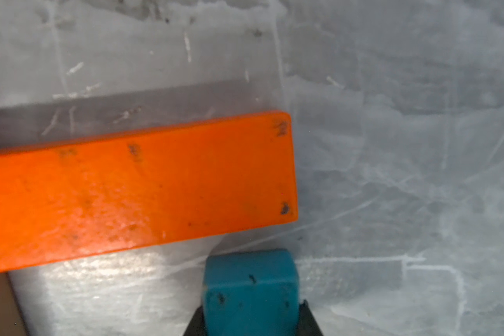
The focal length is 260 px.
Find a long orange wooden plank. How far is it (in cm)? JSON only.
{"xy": [30, 207], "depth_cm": 6.7}
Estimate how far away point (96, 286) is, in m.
0.091
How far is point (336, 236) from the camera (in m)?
0.095
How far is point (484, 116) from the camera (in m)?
0.089
